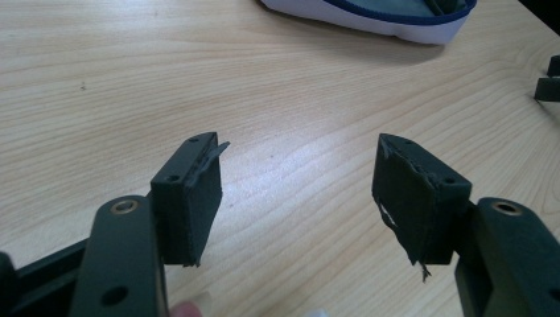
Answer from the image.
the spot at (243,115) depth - 0.179 meters
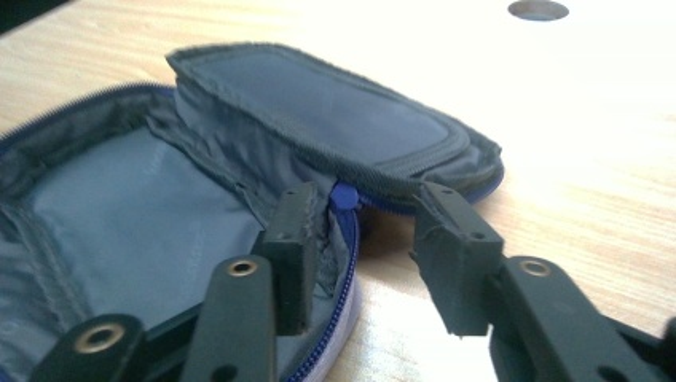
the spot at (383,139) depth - 0.166 meters
